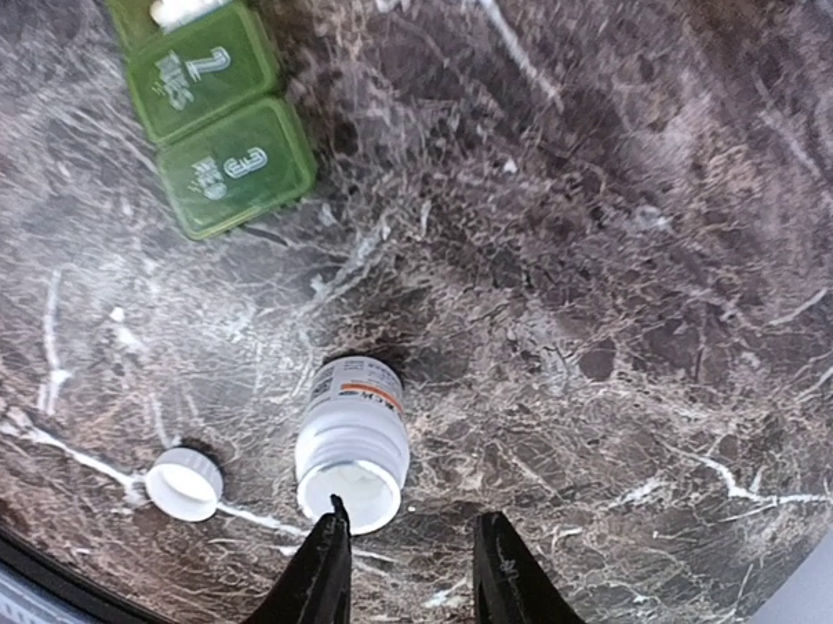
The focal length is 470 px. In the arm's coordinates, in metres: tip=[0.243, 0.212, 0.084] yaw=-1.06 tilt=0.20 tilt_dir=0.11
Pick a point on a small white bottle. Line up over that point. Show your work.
Small white bottle: pixel (350, 451)
Going straight down, the gripper lands at: (406, 479)
Offset right in the image ~ -0.013 m
Offset up in the image ~ 0.009 m
Image right, in the arm's axes = (cos(yaw), sin(yaw)) = (cos(-1.06), sin(-1.06)) = (0.489, -0.872)
Image up, in the arm's axes = (-sin(yaw), cos(yaw)) = (0.872, 0.489)
Move = offset right * image right + offset up * image up = -0.013 * (0.489, -0.872) + 0.009 * (0.872, 0.489) = (0.001, 0.016) m
New position = tip + move = (0.243, 0.212) + (0.001, 0.016) = (0.244, 0.228) m
Distance to move = sqrt(0.001**2 + 0.016**2) = 0.016 m
Lined up to begin with (within 0.02 m)? 0.016 < 0.02, so yes
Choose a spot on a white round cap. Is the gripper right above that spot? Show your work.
White round cap: pixel (185, 485)
Going straight down, the gripper lands at: (406, 479)
Offset right in the image ~ -0.084 m
Offset up in the image ~ -0.039 m
Image right, in the arm's axes = (cos(yaw), sin(yaw)) = (cos(-1.06), sin(-1.06)) = (0.489, -0.872)
Image up, in the arm's axes = (-sin(yaw), cos(yaw)) = (0.872, 0.489)
Move = offset right * image right + offset up * image up = -0.084 * (0.489, -0.872) + (-0.039) * (0.872, 0.489) = (-0.075, 0.054) m
New position = tip + move = (0.243, 0.212) + (-0.075, 0.054) = (0.168, 0.266) m
Distance to move = sqrt((-0.075)**2 + 0.054**2) = 0.092 m
Lined up (within 0.02 m)? 0.092 >= 0.02, so no
